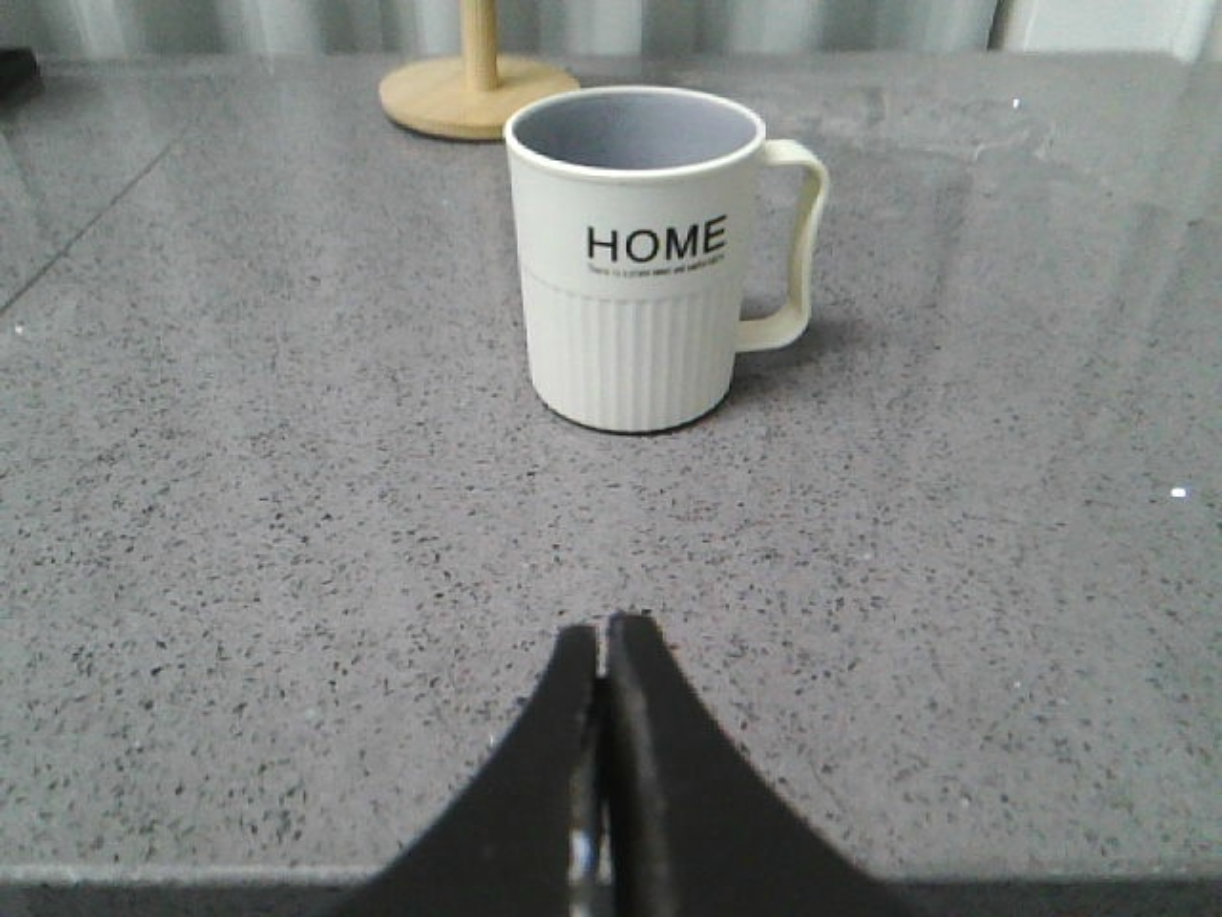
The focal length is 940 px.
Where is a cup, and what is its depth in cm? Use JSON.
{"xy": [634, 180], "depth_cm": 26.7}
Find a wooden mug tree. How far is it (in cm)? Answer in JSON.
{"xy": [464, 96], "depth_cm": 57.9}
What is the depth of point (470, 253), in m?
0.440
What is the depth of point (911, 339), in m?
0.380
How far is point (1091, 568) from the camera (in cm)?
27.8
